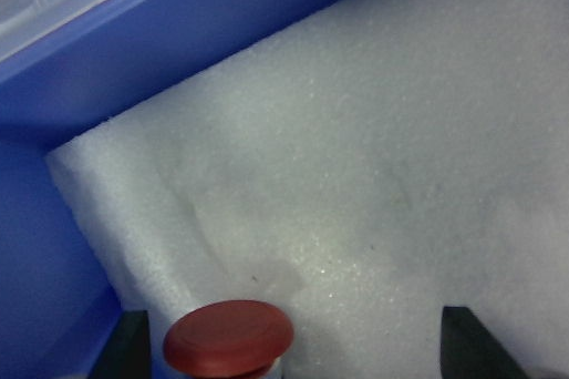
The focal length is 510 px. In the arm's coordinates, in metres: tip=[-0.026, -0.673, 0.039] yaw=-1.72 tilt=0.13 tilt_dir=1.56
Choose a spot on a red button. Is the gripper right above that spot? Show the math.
Red button: at (228, 339)
Going straight down, the gripper lands at: (291, 325)
Error right in the picture ≈ -0.016 m
Error up in the picture ≈ 0.006 m (measured parallel to the ground, though from here the point appears below the landing spot)
Picture right, in the arm's axes = (cos(yaw), sin(yaw)) = (cos(-1.72), sin(-1.72)) = (-0.149, -0.989)
Picture up, in the arm's axes = (-sin(yaw), cos(yaw)) = (0.989, -0.149)
Move = error right · picture right + error up · picture up = -0.016 · (-0.149, -0.989) + 0.006 · (0.989, -0.149) = (0.008, 0.015) m
Goal = tip + move = (-0.026, -0.673) + (0.008, 0.015) = (-0.018, -0.658) m
Distance to move = √(0.008² + 0.015²) = 0.017 m
Lined up (within 0.02 m)? 0.017 < 0.02, so yes
